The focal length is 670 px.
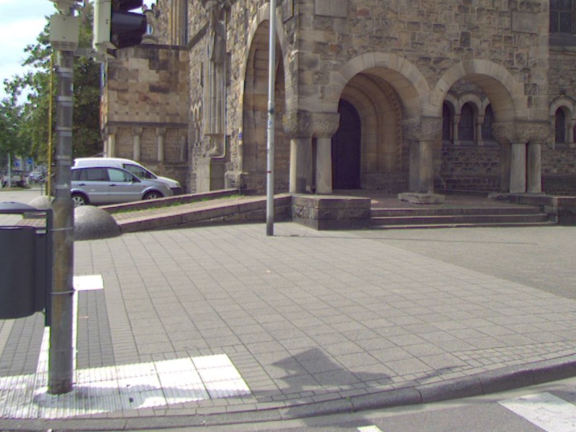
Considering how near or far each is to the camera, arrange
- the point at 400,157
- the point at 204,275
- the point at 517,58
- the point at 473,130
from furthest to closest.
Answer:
the point at 473,130 > the point at 400,157 > the point at 517,58 > the point at 204,275

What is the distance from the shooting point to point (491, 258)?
10190 millimetres

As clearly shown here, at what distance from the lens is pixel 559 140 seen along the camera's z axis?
2625 centimetres

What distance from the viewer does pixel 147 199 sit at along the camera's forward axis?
1972 centimetres

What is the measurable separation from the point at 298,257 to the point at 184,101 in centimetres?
2131

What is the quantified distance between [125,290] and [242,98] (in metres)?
13.3

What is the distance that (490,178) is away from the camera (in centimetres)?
2503

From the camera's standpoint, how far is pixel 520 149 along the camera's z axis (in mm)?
17352

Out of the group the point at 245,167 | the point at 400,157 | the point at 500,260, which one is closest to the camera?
the point at 500,260

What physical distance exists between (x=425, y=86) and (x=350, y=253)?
7192 millimetres

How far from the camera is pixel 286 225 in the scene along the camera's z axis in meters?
14.3

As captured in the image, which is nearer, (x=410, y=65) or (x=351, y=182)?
(x=410, y=65)

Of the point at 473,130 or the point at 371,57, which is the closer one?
the point at 371,57

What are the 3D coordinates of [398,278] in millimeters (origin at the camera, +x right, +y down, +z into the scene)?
(1381, 750, 8433)

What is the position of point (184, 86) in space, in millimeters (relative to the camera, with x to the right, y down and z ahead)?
(-4728, -5652, 30068)

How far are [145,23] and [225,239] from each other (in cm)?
773

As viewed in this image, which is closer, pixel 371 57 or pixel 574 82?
pixel 371 57

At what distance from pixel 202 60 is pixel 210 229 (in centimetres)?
1174

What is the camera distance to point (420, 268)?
9.22 m

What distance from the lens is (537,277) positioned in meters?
8.61

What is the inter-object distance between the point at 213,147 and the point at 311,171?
8.86m

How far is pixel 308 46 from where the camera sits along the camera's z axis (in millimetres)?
15272

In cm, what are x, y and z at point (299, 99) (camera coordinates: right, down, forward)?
(27, -259, 1525)
